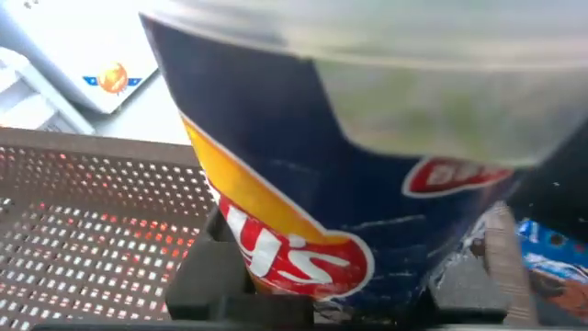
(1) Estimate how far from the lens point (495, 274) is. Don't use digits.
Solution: Seven inches.
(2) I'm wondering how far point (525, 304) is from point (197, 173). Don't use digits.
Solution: Nine inches.
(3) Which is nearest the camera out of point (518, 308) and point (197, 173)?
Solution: Point (518, 308).
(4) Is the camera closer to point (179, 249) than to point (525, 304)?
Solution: No.
